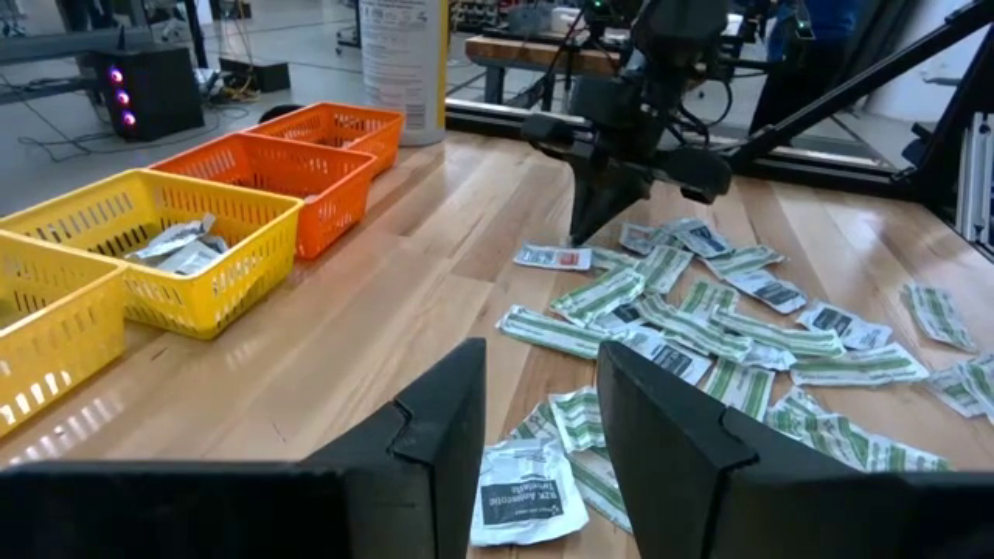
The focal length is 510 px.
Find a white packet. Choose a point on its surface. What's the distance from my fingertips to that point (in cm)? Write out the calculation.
Where the fingertips would meet: pixel (547, 372), depth ≈ 11.0 cm
White packet: pixel (539, 256), depth ≈ 44.0 cm
Forward = object depth - fingertip depth = 44.0 - 11.0 = 33.0 cm
Right of the fingertips ≈ 2.4 cm
Down from the fingertips ≈ -4.3 cm
Total distance = √(forward² + right² + down²) = √(33.0² + 2.4² + (-4.3)²) = 33.4 cm
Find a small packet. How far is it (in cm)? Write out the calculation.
Pixel: (761, 284)
Opposite edges: (743, 273), (801, 307)
Apparent span = √((801 - 743)² + (307 - 273)²) = 67 px
True span ≈ 5.3 cm
Depth = focal length · true span / apparent span = 510 · 5.3 / 67 = 40.3 cm
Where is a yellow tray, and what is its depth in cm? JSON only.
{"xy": [104, 219], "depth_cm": 36.6}
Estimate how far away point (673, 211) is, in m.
0.548
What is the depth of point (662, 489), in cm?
7.4
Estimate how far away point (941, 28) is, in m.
0.553
